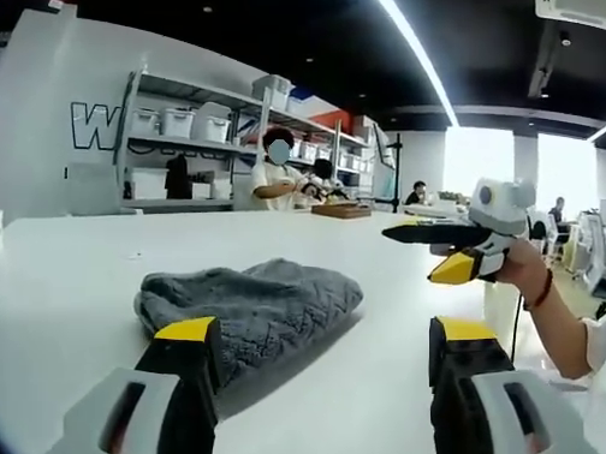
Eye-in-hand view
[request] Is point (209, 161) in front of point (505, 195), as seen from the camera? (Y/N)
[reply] N
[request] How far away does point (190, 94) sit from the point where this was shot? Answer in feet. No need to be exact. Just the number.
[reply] 7
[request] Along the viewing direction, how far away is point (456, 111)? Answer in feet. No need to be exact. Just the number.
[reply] 13
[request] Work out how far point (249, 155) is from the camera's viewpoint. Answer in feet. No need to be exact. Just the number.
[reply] 10
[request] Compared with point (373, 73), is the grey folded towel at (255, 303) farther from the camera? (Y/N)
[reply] N
